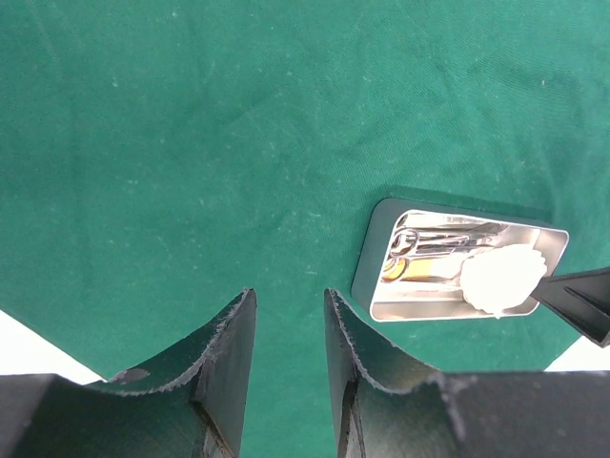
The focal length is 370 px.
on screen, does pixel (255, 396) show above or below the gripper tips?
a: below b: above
a: below

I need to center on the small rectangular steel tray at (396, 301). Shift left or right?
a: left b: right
b: right

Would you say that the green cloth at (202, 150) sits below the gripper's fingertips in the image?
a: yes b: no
b: no

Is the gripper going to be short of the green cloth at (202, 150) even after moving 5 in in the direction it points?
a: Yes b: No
b: No

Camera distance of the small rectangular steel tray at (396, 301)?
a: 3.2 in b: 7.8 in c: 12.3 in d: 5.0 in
c: 12.3 in

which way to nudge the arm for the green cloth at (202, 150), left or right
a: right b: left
b: left

